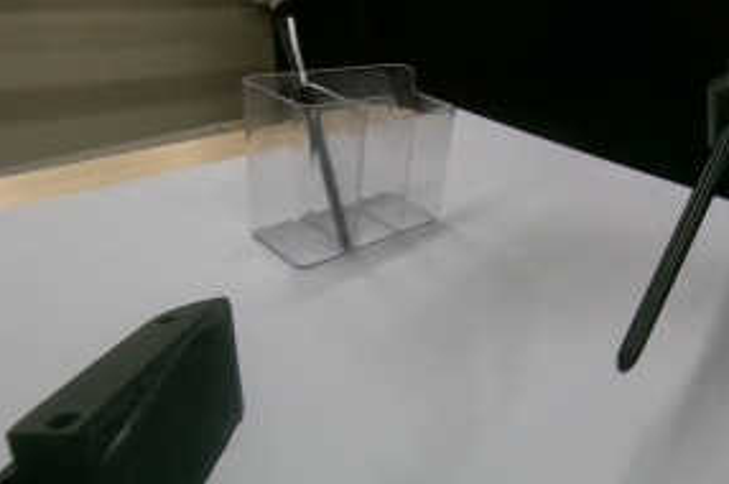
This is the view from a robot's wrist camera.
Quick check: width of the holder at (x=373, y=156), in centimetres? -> The estimated width of the holder at (x=373, y=156) is 13.2 centimetres.
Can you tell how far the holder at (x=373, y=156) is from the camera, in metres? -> The holder at (x=373, y=156) sits 0.332 metres from the camera.
